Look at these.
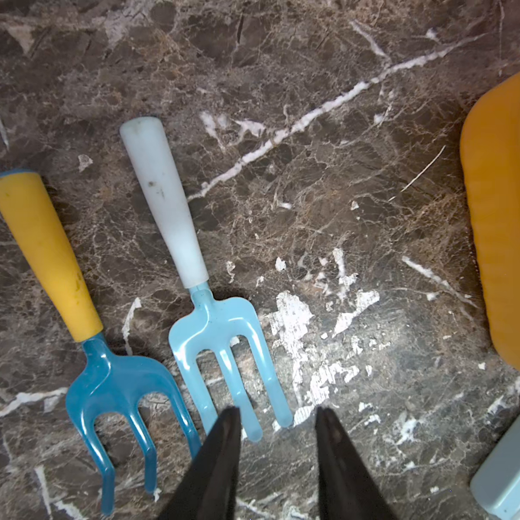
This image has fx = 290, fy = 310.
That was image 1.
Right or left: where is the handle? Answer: Left.
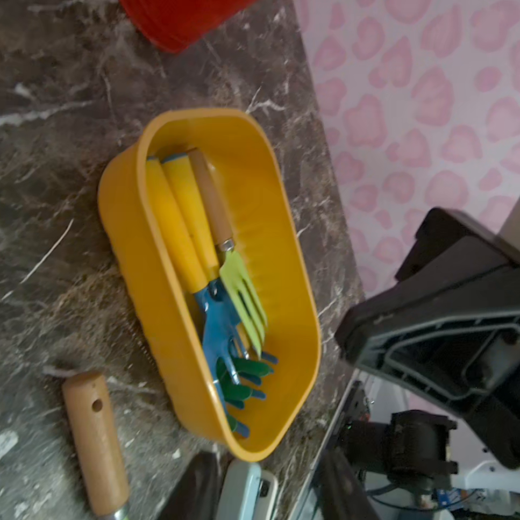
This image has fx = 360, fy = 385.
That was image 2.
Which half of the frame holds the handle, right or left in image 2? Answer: Left.
